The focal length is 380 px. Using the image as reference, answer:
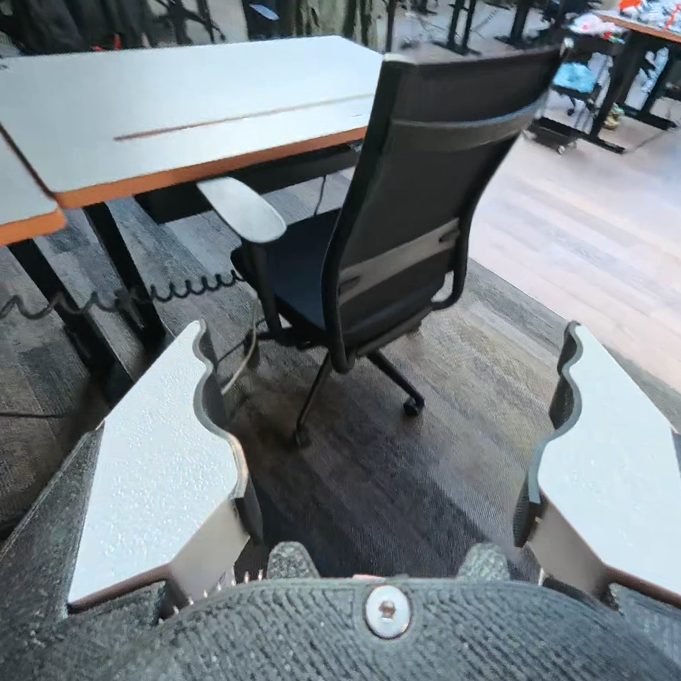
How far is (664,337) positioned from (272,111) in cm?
177.3

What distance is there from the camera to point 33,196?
73.2cm

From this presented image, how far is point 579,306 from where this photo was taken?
5.386ft

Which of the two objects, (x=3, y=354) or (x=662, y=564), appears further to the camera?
(x=3, y=354)

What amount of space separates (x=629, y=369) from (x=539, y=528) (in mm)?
1756

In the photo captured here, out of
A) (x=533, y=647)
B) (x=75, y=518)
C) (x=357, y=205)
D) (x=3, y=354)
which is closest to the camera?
(x=533, y=647)

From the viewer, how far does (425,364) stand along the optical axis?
1417 mm

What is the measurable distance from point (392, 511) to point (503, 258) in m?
1.383

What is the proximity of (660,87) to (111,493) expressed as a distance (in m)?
4.904

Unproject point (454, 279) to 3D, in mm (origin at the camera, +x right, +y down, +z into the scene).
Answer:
(339, -173, 1070)

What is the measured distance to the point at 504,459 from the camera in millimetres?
1167

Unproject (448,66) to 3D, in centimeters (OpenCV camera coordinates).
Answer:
(14.5, -35.3, 48.4)

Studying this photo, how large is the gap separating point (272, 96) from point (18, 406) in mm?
1196

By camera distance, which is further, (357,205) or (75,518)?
(357,205)

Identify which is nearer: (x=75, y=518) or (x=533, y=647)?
(x=533, y=647)

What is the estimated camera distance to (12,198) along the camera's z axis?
72.6 cm

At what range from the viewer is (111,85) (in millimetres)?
1075

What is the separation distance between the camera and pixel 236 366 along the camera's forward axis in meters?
1.412

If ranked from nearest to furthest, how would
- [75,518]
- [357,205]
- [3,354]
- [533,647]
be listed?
[533,647], [75,518], [357,205], [3,354]

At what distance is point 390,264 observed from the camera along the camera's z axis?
33.44 inches

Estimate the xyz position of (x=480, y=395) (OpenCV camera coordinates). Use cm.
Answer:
(52.0, 20.2, 132.6)

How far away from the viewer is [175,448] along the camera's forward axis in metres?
0.082

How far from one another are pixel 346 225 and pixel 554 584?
2.076 feet
